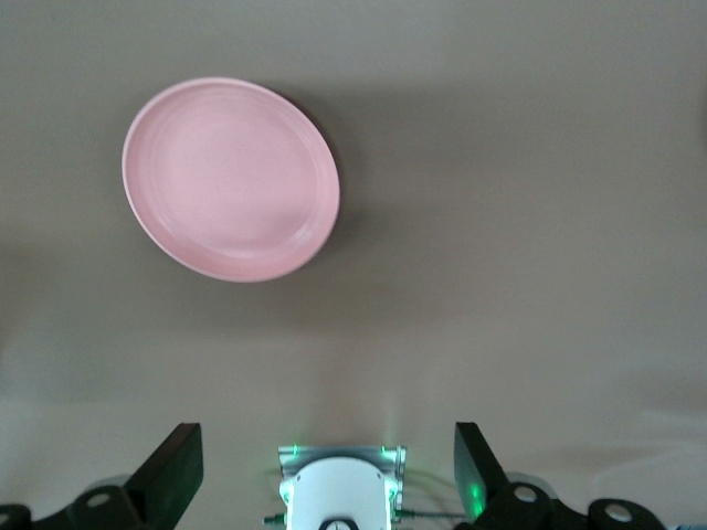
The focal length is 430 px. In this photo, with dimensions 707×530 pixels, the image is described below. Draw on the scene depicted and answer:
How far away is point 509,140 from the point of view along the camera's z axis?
0.41m

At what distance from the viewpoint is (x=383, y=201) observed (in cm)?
43.9

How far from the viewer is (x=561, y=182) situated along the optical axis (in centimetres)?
43.4

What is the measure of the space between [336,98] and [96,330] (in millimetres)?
393

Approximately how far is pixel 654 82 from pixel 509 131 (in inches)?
5.23

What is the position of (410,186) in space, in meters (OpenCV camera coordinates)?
(0.054, -0.084, 0.431)

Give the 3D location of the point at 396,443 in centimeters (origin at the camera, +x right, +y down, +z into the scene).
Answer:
(5.9, 26.1, 64.2)

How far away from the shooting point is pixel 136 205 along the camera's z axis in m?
0.41

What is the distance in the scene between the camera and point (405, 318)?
51.8 cm

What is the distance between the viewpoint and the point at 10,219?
43.2 cm

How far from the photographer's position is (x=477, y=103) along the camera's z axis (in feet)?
1.28

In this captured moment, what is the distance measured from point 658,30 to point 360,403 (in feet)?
1.71

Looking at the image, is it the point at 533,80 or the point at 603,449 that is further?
the point at 603,449

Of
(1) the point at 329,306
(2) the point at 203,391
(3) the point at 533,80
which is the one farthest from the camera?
(2) the point at 203,391

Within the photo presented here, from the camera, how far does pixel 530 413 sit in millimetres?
619

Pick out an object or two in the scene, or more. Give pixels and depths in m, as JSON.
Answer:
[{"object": "pink plate", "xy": [230, 179], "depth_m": 0.416}]

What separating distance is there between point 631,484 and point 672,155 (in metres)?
0.59

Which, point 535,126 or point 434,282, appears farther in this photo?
point 434,282
